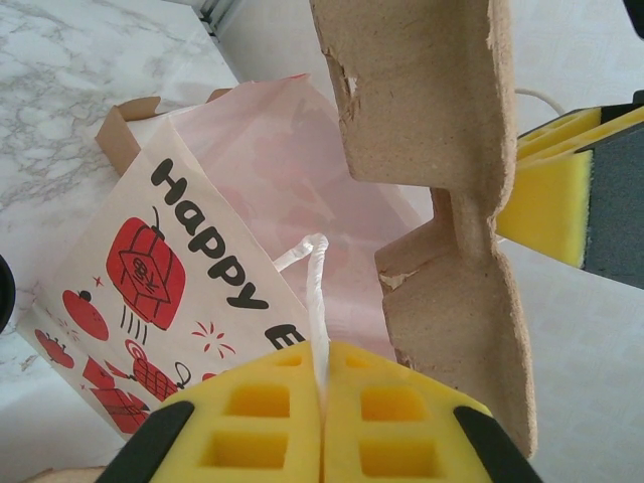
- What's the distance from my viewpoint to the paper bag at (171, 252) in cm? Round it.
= 16
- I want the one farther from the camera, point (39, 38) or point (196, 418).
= point (39, 38)
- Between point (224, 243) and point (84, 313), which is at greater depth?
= point (84, 313)
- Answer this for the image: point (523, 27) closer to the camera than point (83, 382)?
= No.
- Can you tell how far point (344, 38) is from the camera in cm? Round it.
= 10
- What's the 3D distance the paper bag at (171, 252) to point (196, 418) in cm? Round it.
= 11
